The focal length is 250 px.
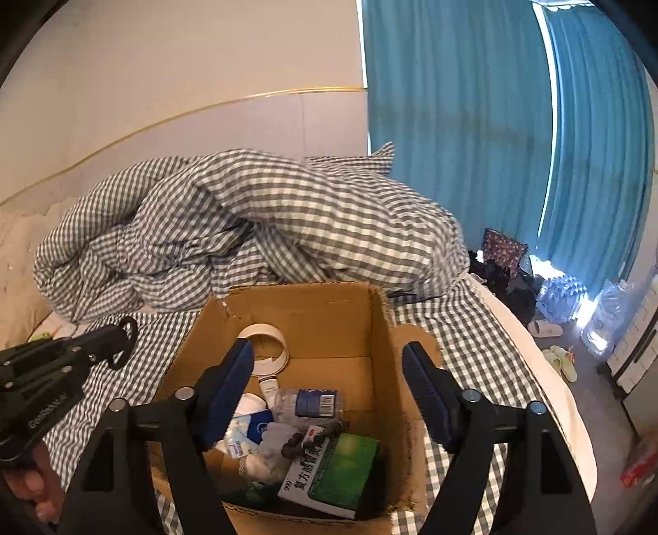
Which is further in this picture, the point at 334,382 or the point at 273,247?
the point at 273,247

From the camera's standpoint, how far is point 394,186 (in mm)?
456

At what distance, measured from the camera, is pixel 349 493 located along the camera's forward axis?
0.555 feet

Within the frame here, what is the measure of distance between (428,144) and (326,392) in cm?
145.8

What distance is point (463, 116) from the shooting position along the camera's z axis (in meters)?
1.166

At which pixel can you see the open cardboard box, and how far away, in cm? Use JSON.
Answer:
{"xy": [329, 313], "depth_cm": 36.9}

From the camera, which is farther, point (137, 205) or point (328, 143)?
point (328, 143)

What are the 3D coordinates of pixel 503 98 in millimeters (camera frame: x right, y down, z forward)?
(1155, -1179, 1064)

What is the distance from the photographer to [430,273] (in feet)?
1.229

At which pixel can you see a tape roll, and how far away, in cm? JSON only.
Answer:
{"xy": [265, 348], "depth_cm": 41.5}

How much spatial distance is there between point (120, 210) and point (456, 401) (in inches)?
30.37

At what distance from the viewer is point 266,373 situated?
1.260ft

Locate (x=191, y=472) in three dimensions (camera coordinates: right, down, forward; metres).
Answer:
(-0.036, 0.052, 0.045)

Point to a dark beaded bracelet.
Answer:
[315,436]

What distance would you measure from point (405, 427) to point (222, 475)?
0.860ft

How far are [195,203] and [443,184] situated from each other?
1.450 metres

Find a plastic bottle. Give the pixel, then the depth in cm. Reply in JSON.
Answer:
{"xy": [306, 405], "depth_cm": 28.4}

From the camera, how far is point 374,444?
0.211 m

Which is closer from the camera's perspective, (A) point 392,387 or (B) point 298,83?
(A) point 392,387

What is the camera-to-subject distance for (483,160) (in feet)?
4.352

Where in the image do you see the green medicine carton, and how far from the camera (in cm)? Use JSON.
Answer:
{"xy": [333, 473], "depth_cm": 18.9}

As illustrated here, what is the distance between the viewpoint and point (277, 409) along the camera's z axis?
293 mm
